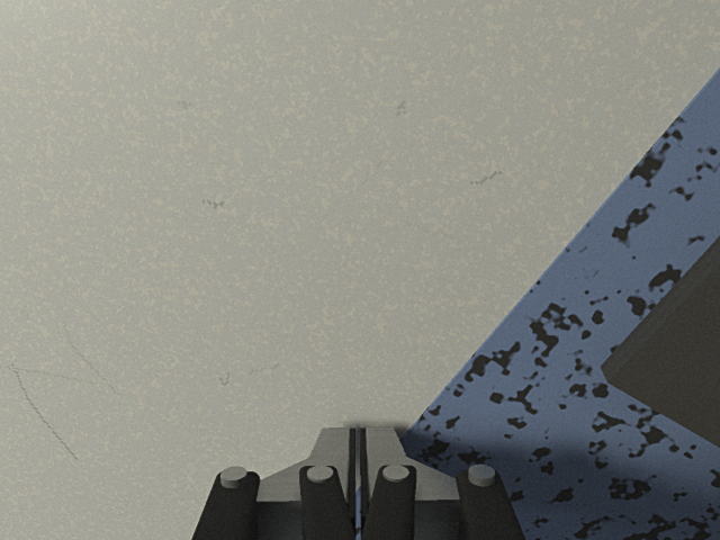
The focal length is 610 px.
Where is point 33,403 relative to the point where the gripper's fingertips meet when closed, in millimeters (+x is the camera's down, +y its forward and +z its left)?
(-11, 10, 75)

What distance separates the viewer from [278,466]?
14.0 cm

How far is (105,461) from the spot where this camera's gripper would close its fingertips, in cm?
6.2

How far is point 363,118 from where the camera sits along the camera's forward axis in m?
0.11

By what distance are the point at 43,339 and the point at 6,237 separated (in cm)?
2.4

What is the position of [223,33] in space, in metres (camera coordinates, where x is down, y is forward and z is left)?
(-0.040, 0.103, 0.023)

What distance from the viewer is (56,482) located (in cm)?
15.0

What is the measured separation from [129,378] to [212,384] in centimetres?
1.9

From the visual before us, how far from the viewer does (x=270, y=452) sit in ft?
0.46

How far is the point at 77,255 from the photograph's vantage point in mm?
124

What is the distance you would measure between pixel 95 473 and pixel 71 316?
4.3 cm

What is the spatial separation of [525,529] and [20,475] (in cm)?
12.2

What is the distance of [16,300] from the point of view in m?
0.13

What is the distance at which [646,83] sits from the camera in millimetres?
99

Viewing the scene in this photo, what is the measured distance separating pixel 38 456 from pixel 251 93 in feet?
0.34

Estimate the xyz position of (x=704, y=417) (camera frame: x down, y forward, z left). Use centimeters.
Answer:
(2.8, 11.5, -6.5)

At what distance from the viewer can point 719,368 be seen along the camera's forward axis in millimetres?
110

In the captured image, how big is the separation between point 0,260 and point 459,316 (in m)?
0.10

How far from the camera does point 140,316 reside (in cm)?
12.8

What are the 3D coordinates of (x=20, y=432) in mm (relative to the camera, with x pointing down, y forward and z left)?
(39, 145, 81)
